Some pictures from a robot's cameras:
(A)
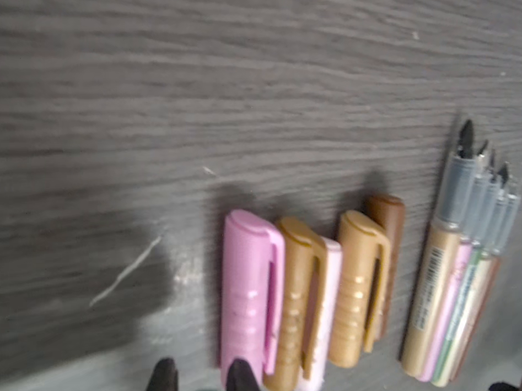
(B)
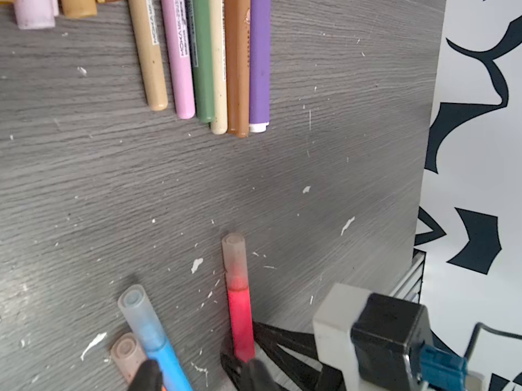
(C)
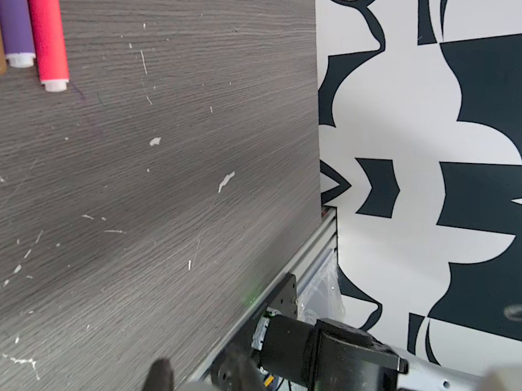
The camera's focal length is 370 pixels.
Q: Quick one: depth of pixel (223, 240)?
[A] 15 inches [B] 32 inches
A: A
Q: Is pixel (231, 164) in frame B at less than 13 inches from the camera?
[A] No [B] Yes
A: B
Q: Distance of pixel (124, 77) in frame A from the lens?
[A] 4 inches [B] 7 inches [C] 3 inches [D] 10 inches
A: C
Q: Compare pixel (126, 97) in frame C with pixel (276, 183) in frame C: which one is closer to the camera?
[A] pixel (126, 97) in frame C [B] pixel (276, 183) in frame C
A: A
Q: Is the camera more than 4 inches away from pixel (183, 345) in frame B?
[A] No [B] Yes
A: B
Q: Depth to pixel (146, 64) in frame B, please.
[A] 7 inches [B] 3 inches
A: A
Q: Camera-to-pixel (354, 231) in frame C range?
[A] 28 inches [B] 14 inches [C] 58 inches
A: A
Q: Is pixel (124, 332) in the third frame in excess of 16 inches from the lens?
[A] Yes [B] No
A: B
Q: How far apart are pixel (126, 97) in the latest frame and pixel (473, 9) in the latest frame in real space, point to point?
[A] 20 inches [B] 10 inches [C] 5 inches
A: A
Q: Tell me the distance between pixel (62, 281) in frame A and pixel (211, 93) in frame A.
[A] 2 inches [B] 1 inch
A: A
